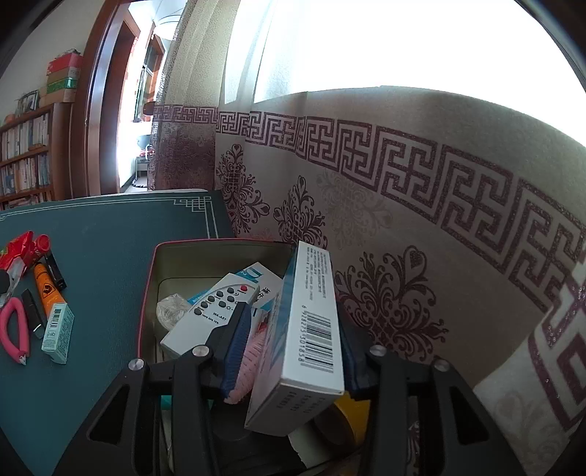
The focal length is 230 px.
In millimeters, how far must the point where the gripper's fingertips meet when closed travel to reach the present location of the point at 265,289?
125

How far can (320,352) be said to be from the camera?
0.252 feet

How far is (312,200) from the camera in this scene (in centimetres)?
23.8

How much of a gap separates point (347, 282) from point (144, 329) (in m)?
0.18

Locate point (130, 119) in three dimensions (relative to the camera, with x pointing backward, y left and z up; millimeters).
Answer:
(-1956, 2007, 1659)

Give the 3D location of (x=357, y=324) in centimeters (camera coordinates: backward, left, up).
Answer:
(-19.5, -6.2, -6.8)

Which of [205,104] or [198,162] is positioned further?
[198,162]

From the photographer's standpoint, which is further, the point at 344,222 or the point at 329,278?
the point at 344,222

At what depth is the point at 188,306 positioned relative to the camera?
17.7cm

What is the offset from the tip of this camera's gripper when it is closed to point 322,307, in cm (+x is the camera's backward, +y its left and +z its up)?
(2.9, -1.4, 1.1)

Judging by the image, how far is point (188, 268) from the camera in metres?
0.26

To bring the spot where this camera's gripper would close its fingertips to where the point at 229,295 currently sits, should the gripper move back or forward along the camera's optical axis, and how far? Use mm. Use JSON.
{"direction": "forward", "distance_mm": 58}

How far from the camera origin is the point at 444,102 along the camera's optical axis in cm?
9.0

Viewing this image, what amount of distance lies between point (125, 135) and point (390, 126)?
3.01 m

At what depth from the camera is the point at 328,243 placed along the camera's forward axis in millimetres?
226

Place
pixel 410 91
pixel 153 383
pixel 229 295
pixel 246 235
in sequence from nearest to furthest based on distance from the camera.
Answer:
pixel 153 383, pixel 410 91, pixel 229 295, pixel 246 235

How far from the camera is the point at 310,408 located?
6.9cm

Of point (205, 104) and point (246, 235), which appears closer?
point (246, 235)

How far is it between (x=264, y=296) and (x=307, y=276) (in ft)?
0.44

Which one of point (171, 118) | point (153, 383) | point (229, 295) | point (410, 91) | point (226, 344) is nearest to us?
point (153, 383)

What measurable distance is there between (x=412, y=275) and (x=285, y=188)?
213 mm

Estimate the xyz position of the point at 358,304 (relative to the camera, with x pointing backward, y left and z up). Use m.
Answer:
(-0.192, -0.061, -0.048)

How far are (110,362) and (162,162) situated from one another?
1.670ft

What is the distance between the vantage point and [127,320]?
192 mm

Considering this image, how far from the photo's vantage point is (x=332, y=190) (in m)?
0.20

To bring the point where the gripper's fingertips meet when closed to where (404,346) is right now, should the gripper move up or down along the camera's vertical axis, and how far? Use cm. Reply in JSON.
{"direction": "down", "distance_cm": 3.5}

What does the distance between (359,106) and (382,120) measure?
0.03 metres
